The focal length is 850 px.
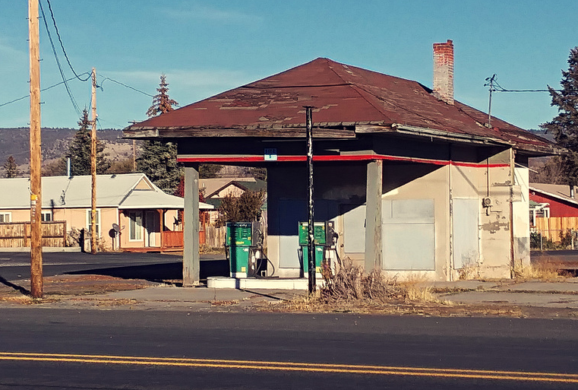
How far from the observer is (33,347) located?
11.8m

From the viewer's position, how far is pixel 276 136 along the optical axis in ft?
66.6

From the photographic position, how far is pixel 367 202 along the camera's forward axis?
2029 centimetres

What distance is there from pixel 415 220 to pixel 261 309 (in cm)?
760

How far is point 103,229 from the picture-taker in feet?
164

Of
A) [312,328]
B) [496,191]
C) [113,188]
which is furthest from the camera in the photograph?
[113,188]

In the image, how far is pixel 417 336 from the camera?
12.7m

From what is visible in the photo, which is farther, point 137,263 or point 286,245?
point 137,263

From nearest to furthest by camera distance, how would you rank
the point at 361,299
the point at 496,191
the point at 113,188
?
the point at 361,299 → the point at 496,191 → the point at 113,188

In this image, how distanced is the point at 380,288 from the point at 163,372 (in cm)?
946

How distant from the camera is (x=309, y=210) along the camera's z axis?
18.5 meters

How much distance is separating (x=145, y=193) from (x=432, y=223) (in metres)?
32.3

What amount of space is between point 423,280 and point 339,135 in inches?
234

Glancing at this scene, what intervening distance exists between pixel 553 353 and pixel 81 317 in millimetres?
8985

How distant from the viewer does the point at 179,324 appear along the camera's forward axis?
48.1 feet

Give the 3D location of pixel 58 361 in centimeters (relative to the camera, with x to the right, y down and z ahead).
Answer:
(-283, 204, 1049)

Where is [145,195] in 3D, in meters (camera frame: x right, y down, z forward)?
(-8.82, 0.00, 52.54)

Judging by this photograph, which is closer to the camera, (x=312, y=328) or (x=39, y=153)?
(x=312, y=328)

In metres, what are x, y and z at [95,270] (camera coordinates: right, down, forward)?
(-7.36, 2.86, 32.53)

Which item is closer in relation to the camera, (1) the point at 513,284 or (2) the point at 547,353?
(2) the point at 547,353

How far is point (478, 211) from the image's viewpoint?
25.6m

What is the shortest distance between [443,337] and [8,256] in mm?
33703

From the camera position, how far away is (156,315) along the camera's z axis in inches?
650
